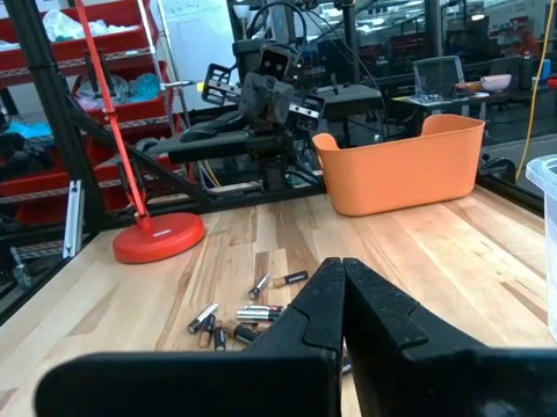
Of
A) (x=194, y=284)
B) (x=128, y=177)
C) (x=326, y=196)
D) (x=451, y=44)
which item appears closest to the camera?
(x=194, y=284)

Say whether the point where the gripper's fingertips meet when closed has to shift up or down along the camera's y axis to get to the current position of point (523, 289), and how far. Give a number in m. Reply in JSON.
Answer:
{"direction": "down", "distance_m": 0.063}

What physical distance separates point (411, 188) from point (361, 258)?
0.571 feet

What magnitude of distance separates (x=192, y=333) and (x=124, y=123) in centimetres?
212.9

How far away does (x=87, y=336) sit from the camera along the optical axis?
1.405 feet

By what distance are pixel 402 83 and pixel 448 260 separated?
11.283 feet

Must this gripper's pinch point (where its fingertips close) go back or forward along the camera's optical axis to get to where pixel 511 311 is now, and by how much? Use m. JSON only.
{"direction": "forward", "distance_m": 0.224}

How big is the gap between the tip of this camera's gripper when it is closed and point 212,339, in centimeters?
30.5

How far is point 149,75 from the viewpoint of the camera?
2.324 m

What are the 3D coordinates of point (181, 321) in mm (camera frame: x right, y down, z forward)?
(-105, 124, 420)

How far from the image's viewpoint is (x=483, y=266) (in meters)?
0.407

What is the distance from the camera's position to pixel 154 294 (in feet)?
1.597

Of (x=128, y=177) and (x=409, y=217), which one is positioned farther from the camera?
(x=128, y=177)

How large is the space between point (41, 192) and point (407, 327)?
2.744 metres

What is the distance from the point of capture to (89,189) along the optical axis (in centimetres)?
73.9

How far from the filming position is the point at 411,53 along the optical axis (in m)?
3.463

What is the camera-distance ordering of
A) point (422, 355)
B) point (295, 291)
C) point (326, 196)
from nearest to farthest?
point (422, 355)
point (295, 291)
point (326, 196)

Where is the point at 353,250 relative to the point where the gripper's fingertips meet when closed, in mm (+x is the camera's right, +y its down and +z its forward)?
(82, 38, 395)

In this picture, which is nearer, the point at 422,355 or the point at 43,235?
the point at 422,355

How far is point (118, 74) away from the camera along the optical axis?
237.8 centimetres

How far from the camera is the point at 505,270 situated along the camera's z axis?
1.293ft

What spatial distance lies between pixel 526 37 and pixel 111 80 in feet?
12.023

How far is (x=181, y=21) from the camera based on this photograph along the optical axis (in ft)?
8.097

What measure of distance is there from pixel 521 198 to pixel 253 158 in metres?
0.478

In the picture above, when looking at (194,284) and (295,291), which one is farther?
(194,284)

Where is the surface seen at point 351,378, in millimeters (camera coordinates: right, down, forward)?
(59, 137, 297)

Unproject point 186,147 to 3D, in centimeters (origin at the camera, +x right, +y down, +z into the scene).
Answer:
(-29.4, -19.7, 124.3)
